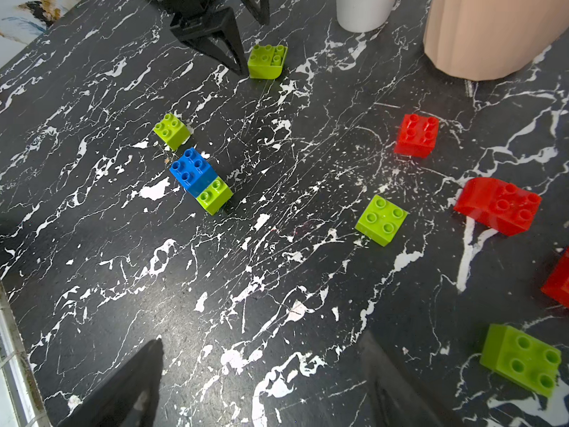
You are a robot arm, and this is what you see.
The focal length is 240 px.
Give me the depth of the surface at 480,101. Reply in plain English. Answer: The camera is 27.5 centimeters from the surface at 480,101.
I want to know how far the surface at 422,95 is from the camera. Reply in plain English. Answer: Looks like 28.6 centimeters.
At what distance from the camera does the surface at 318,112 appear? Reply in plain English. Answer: I'd estimate 29.5 centimeters.
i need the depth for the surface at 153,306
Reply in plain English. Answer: Its depth is about 24.1 centimeters.
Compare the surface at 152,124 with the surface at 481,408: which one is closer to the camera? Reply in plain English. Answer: The surface at 481,408 is the nearer one.
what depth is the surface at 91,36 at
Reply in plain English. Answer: Looks like 40.5 centimeters.
